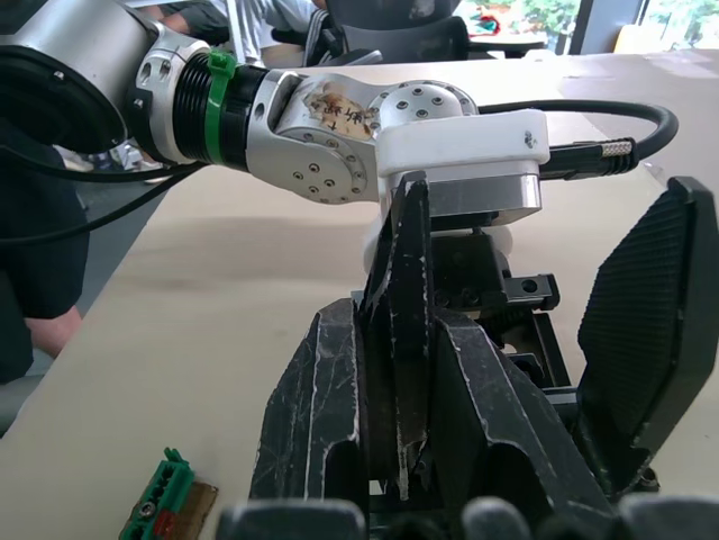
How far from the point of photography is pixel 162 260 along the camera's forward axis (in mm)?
274

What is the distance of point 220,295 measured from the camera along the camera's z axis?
0.813ft

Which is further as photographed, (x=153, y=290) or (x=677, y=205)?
(x=153, y=290)

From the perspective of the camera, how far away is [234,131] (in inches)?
8.92

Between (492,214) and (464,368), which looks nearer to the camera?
(464,368)

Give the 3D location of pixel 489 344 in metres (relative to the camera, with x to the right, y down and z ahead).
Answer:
(0.022, 0.013, 0.074)

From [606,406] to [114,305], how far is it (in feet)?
0.79

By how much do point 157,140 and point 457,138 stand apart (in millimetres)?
183

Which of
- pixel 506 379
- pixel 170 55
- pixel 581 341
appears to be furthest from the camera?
pixel 170 55

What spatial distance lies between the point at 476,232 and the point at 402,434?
0.301 ft

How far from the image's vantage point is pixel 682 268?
7.5 centimetres

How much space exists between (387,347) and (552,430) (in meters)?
0.03

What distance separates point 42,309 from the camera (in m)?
0.75

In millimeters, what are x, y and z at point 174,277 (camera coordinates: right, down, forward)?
(-110, 6, 261)

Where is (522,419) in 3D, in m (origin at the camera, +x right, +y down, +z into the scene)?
(0.023, 0.021, 0.061)

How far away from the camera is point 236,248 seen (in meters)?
0.28

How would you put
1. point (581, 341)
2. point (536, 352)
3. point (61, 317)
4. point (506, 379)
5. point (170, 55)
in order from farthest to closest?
point (61, 317) → point (170, 55) → point (536, 352) → point (581, 341) → point (506, 379)

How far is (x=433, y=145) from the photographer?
0.12 metres

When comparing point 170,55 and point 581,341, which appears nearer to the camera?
point 581,341

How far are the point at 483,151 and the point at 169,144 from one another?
18.6 centimetres

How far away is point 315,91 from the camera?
0.22 metres

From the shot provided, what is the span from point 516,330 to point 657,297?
0.07 m

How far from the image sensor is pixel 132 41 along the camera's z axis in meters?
0.22
